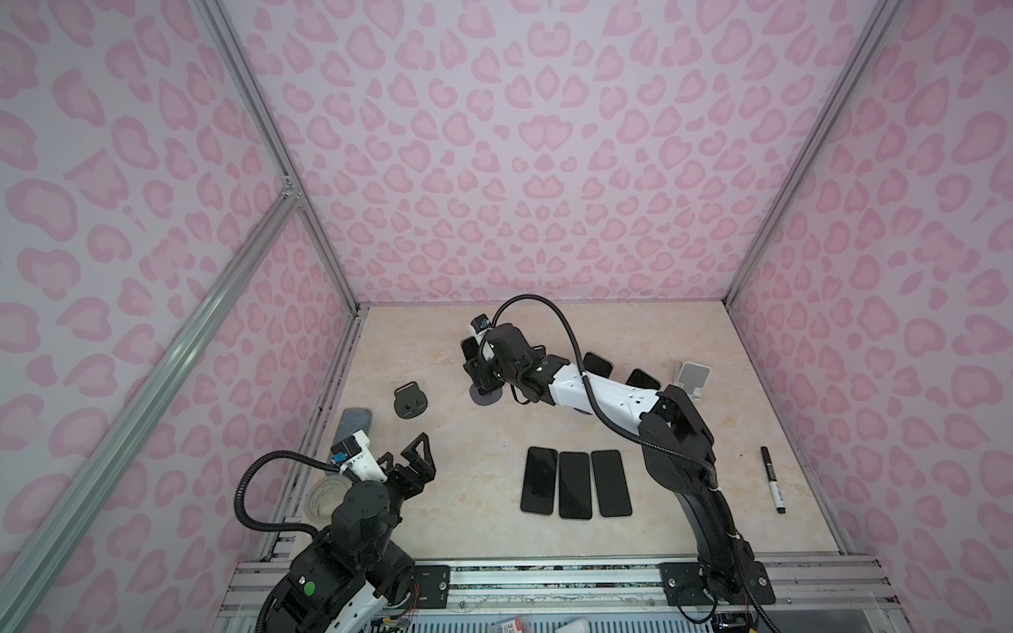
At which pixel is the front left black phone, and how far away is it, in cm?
(576, 464), 89.5 cm
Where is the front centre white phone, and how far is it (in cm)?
(613, 497), 84.8 cm
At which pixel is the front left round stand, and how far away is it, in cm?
(409, 402), 96.1 cm
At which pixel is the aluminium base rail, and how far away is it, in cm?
(508, 585), 76.3 cm
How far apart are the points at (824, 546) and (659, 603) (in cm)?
37.2
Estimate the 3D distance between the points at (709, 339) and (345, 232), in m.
1.06
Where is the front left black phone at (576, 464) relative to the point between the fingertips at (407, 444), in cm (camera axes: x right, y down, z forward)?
33.5, 9.3, 17.0
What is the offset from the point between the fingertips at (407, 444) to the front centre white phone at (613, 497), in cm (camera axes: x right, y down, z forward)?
40.8, 14.7, 12.3
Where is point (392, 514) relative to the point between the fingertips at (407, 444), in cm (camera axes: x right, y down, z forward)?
1.6, 6.9, -13.3
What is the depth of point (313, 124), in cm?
85.2
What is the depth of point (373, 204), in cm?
100.3
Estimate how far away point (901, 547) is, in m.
0.73
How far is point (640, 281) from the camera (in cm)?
120.7
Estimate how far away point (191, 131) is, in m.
0.68
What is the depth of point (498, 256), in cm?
113.1
